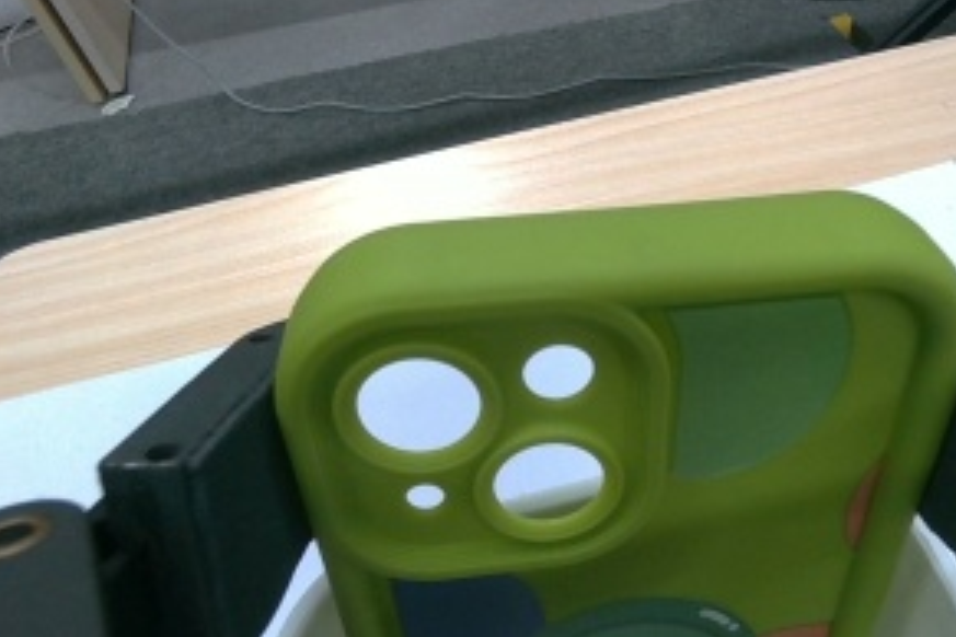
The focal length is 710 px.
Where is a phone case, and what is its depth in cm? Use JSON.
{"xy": [619, 398], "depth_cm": 6.7}
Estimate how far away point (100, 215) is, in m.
1.205
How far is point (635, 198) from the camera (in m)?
0.306
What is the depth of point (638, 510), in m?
0.073
